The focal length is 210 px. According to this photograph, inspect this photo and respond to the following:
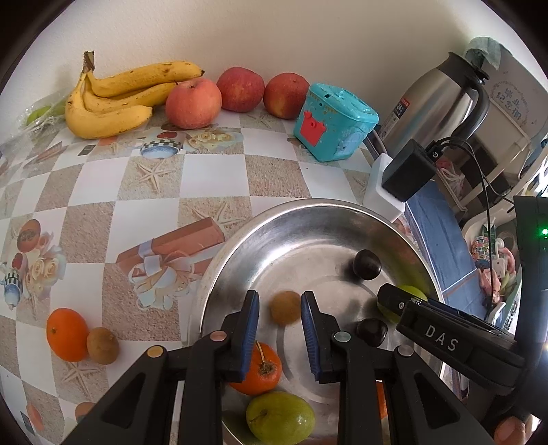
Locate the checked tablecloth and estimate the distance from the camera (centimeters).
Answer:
(212, 171), 19.7 centimeters

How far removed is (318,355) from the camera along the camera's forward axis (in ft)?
0.230

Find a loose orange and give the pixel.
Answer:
[67,334]

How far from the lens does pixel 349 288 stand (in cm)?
18.0

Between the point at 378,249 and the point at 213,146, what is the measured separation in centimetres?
21.0

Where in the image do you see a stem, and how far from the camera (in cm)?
[261, 353], 10.9 cm

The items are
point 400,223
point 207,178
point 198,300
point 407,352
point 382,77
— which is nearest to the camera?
point 407,352

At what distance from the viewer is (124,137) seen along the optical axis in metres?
0.189

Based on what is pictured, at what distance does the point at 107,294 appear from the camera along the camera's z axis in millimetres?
118

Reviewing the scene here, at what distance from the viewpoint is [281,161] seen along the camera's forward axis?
232 millimetres

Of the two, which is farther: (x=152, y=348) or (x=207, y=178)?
(x=207, y=178)

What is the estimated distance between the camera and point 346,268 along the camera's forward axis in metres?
0.188

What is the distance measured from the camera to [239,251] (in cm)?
13.6

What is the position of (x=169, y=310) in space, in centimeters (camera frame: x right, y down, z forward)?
(-7.7, 5.0, 13.1)

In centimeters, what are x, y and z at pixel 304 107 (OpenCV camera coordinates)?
(3.4, -16.7, 22.5)

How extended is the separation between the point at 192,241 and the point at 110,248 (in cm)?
7.5

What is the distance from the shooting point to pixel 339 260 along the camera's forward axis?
7.43 inches

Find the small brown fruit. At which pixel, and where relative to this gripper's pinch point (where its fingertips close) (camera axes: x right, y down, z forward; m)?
(285, 307), offset (0.006, 0.013, 0.015)

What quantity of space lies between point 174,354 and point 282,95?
31.4 centimetres

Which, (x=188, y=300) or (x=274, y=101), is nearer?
(x=188, y=300)

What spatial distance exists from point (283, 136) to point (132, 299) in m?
0.256

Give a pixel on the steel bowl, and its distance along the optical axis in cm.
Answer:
(308, 205), 16.6 cm
